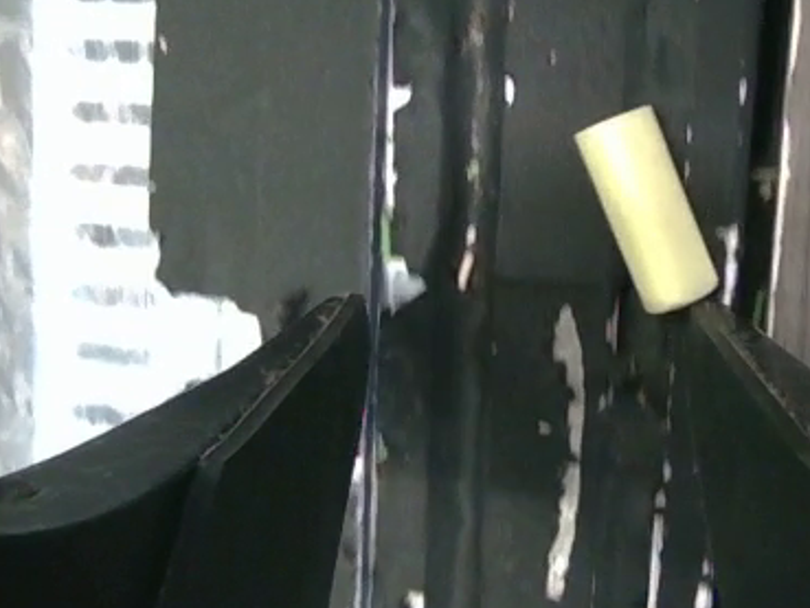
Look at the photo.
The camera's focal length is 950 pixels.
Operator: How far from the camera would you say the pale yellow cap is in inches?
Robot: 5.8 inches
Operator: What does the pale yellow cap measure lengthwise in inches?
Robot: 1.3 inches
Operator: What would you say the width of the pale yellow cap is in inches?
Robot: 0.5 inches
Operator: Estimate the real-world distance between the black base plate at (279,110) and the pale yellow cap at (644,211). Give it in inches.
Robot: 2.5 inches
